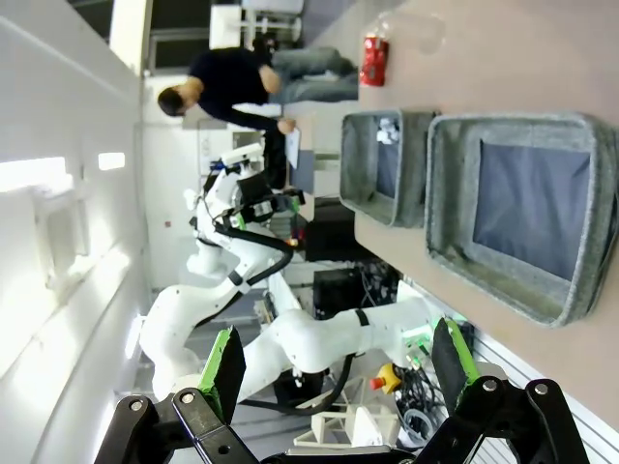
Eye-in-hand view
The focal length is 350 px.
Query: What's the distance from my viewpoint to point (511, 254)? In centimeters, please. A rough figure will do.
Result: 45 centimetres
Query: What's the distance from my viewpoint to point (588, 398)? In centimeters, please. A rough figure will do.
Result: 30 centimetres
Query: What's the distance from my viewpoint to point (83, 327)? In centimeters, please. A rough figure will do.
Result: 265 centimetres
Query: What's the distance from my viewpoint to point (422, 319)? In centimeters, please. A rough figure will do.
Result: 88 centimetres
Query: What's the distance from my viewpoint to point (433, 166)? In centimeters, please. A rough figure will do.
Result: 51 centimetres
